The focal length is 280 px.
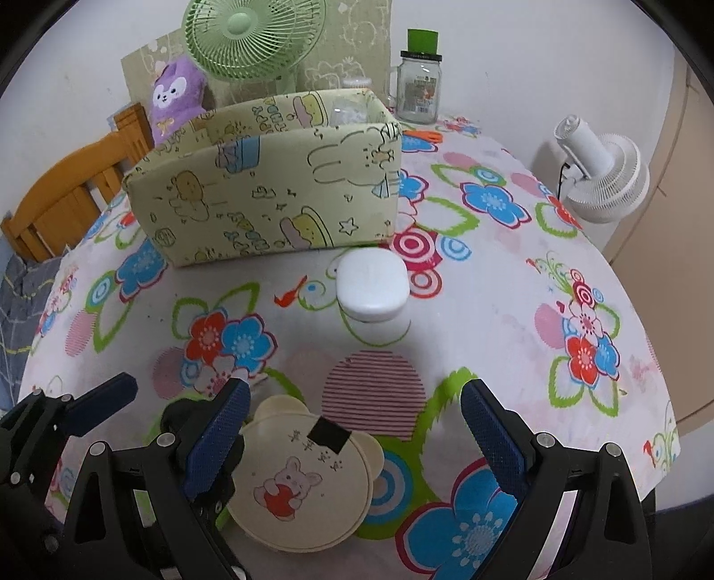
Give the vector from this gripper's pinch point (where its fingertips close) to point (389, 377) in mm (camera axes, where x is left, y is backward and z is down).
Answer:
(-19, -24, 5)

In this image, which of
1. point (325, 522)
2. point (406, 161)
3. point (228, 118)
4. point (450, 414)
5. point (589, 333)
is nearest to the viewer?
point (325, 522)

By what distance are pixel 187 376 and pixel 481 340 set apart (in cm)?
19.5

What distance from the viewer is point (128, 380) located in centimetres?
11.6

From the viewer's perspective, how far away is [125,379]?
11.3cm

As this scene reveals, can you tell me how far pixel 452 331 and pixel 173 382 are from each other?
0.620ft

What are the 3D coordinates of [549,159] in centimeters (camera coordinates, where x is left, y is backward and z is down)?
(-58.5, -58.8, -44.1)

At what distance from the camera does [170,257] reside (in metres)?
0.193

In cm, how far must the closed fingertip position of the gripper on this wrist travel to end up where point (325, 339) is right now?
4.7

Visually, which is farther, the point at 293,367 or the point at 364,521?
the point at 293,367

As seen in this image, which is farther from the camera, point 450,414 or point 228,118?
point 228,118

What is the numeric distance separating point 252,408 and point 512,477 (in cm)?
13.5

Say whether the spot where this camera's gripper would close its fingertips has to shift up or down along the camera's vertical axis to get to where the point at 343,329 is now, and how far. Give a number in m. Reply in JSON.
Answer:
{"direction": "up", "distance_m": 0.022}

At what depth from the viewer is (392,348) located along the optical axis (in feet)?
0.539

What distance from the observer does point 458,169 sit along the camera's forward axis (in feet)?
0.975

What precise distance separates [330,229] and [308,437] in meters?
0.137

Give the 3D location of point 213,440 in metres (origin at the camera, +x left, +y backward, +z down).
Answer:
(0.047, -0.075, 0.045)

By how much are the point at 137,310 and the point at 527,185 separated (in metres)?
0.462

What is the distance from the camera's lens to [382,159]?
0.150 meters

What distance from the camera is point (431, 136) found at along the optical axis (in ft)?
1.205

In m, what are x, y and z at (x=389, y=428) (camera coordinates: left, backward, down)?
(-0.018, -0.136, 0.066)

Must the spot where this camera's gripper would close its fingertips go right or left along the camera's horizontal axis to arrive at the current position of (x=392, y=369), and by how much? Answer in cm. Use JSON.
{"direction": "right", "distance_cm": 2.1}

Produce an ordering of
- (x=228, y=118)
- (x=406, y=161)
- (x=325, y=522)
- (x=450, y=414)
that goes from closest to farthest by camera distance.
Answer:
(x=325, y=522), (x=450, y=414), (x=228, y=118), (x=406, y=161)

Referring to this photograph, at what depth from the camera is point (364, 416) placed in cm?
14.1

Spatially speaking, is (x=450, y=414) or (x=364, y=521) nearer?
(x=364, y=521)

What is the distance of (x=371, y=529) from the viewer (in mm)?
104

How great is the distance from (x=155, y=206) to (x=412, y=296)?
7.72 inches
